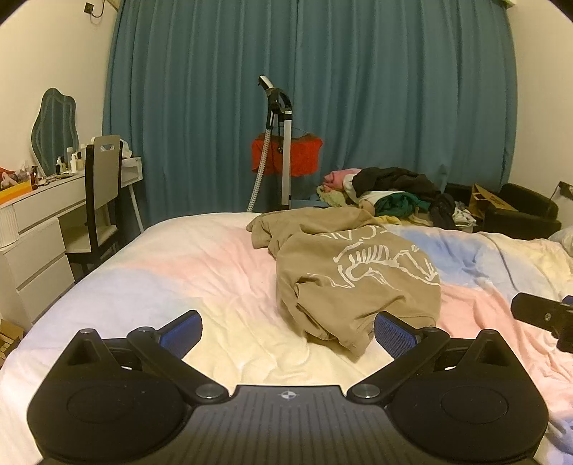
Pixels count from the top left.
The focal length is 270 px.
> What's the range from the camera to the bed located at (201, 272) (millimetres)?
Depth: 430 millimetres.
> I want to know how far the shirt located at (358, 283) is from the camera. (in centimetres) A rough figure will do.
Roughly 41 centimetres.
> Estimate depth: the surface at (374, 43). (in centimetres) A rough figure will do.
I'd estimate 116 centimetres.
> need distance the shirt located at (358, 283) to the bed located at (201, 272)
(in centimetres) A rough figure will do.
About 25 centimetres.
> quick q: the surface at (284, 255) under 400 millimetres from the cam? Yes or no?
no
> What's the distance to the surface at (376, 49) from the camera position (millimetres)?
Depth: 1178 millimetres.
